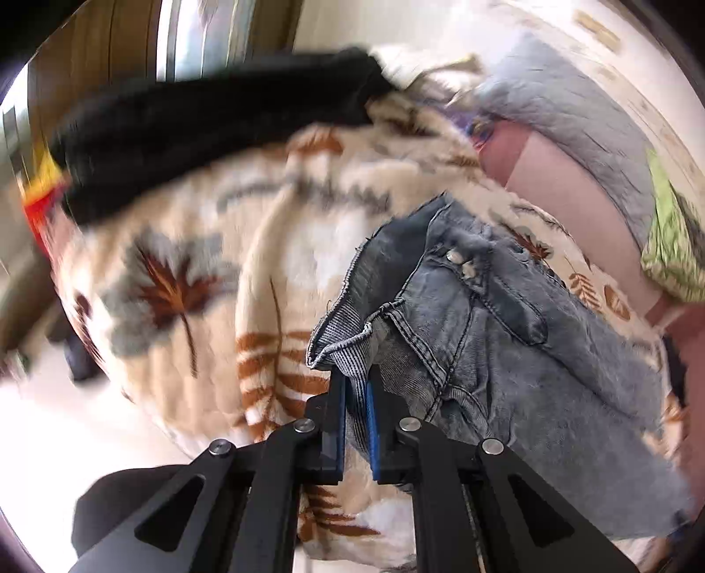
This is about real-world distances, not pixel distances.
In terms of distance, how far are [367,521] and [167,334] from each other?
0.185 metres

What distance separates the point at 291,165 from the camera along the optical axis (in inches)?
11.49

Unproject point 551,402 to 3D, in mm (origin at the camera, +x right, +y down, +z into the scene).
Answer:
(188, 94, 191)

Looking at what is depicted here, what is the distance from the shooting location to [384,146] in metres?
0.417

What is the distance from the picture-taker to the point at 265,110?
0.302m

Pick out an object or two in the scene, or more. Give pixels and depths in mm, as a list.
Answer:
- fleece blanket (185, 246): 195 mm

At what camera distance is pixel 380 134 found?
45.4 cm

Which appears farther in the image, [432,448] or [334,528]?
[334,528]

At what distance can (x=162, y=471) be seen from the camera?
0.050 meters

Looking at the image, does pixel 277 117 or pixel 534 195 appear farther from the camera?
pixel 534 195

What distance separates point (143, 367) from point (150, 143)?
0.252 meters

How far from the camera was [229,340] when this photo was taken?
0.546 feet

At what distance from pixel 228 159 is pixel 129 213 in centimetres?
14.9

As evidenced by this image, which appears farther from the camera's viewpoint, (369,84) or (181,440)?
(369,84)

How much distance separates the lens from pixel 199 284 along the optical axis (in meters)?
0.182

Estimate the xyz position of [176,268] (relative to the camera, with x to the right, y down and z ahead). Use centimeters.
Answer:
(-14.0, -2.8, 18.2)

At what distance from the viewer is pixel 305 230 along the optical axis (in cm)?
24.0

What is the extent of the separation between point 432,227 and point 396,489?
0.230 meters
